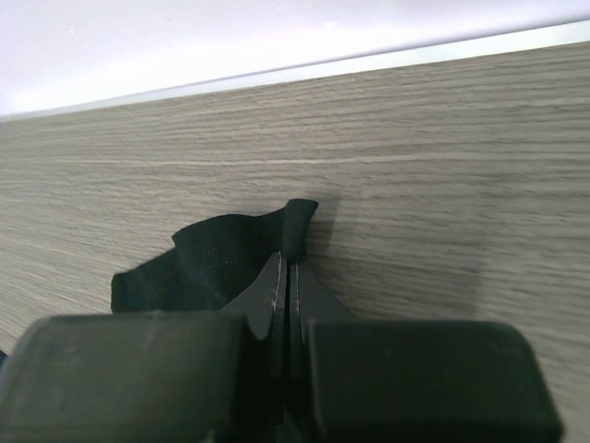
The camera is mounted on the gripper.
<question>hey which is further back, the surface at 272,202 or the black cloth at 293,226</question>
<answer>That would be the surface at 272,202.</answer>
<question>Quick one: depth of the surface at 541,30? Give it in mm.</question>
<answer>I'd estimate 120 mm.</answer>
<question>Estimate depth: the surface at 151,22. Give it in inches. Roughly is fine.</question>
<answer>Around 8 in.</answer>
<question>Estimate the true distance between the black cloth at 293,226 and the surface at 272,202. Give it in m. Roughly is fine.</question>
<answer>Looks like 0.03 m.</answer>
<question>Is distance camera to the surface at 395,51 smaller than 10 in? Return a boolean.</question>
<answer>true</answer>
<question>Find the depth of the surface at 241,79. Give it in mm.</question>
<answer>About 191 mm from the camera.</answer>
